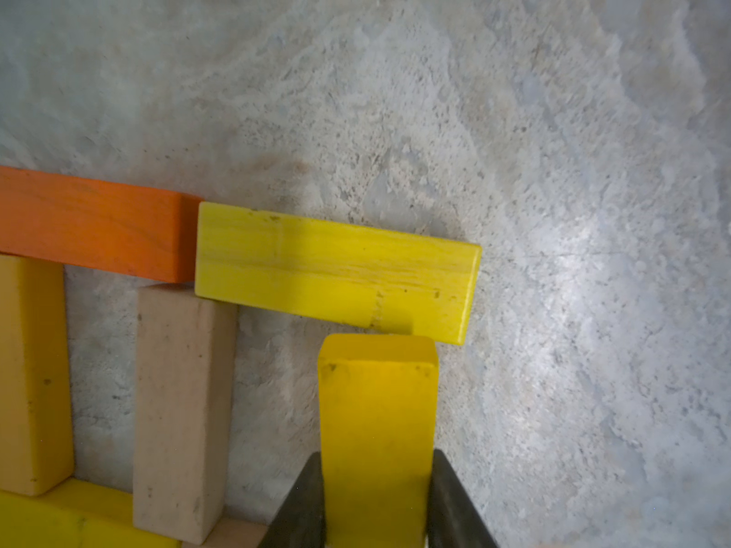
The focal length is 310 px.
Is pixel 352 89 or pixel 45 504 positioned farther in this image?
pixel 45 504

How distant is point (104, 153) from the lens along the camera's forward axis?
0.376 feet

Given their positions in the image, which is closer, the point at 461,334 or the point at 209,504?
the point at 461,334

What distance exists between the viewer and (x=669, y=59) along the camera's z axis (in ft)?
0.287

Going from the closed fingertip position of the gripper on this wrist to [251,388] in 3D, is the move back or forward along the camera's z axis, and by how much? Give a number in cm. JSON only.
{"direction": "forward", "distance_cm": 2.3}

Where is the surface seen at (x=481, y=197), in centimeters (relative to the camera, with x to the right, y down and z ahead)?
(3.7, -2.3, 9.8)

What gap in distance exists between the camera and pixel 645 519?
100mm

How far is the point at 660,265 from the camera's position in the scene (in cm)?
9.2

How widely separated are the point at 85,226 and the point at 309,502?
0.107m

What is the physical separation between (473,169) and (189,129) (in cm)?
9.6

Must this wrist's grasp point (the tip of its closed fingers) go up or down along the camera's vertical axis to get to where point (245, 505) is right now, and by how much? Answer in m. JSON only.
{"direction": "down", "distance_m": 0.032}

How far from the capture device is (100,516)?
0.120m

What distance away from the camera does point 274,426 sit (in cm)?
11.6

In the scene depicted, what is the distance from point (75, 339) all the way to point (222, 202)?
3.23 inches

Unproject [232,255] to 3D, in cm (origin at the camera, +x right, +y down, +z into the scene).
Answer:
(-4.1, -0.5, 9.7)

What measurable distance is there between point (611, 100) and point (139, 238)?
0.151 metres

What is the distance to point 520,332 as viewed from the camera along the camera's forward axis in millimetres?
100

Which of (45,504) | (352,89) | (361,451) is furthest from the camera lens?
(45,504)

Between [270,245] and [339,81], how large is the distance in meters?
0.054

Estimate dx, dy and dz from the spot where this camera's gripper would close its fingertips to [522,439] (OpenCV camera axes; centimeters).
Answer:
(5.1, 0.0, 1.0)

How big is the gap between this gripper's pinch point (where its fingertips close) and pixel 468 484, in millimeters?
41

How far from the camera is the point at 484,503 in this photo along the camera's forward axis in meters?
0.107

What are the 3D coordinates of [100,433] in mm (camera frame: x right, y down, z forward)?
(-109, 62, 128)

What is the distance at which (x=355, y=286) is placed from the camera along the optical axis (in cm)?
9.2

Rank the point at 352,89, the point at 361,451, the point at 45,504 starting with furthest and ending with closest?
the point at 45,504 > the point at 352,89 > the point at 361,451

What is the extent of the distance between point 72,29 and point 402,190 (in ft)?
0.403

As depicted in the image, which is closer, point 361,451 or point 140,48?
point 361,451
